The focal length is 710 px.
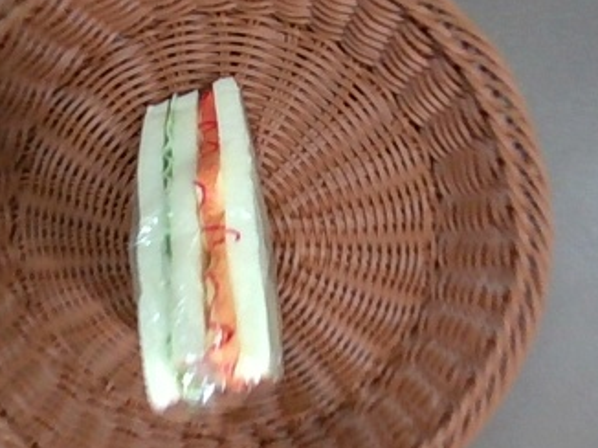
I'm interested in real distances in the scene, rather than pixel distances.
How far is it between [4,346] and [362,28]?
23.3 cm

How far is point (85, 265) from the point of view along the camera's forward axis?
0.359m

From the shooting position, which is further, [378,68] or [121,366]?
[121,366]

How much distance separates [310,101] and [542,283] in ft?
0.436

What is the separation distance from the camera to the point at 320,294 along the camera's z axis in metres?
0.363

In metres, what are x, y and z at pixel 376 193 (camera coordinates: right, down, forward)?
(0.037, -0.014, 0.355)

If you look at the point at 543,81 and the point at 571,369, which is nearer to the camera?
the point at 543,81

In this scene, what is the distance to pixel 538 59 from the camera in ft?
1.188

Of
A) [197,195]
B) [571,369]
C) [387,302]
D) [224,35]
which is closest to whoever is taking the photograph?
[197,195]

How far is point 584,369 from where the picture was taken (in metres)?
0.391

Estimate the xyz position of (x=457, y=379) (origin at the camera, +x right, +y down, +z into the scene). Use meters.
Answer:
(0.073, 0.073, 0.341)

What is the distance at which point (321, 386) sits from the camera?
1.223 ft

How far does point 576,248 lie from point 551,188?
0.034 meters

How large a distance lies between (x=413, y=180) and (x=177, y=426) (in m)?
0.179

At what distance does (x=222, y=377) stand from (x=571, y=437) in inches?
9.20

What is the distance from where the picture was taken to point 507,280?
1.071 feet

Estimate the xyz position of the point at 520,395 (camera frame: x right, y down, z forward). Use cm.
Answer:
(11.7, 9.2, 39.2)

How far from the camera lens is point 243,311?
0.263m

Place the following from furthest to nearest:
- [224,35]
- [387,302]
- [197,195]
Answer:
1. [387,302]
2. [224,35]
3. [197,195]

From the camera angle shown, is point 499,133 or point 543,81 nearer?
point 499,133

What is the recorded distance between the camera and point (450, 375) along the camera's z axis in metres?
0.345

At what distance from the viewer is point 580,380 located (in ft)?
1.285

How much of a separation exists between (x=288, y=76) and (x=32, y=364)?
7.75 inches
